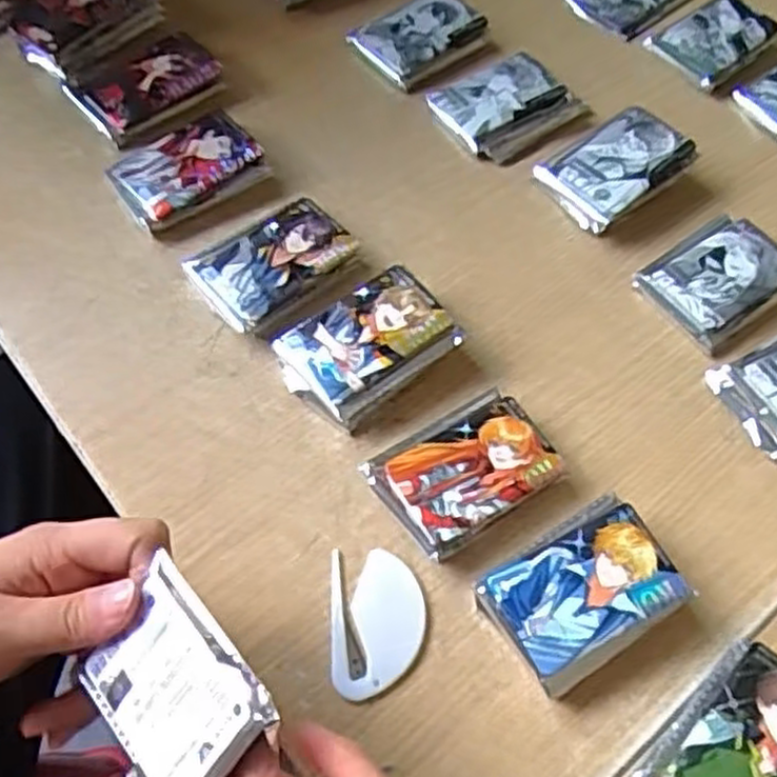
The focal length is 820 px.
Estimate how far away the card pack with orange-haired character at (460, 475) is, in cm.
44.3
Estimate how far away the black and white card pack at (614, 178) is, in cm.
55.0
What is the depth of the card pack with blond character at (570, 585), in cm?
41.0
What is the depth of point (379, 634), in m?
0.406
